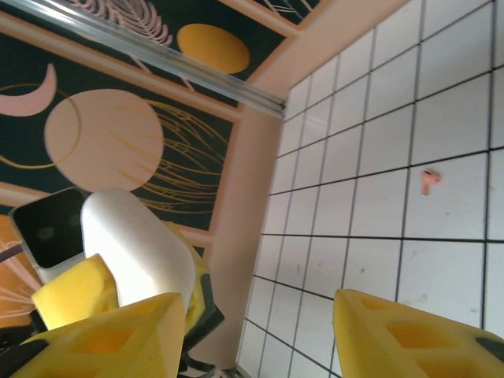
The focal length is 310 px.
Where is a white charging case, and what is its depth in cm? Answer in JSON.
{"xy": [150, 261], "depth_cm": 10.5}
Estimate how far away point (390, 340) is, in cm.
6.2
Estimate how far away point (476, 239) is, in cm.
32.4
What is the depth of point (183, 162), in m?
0.795
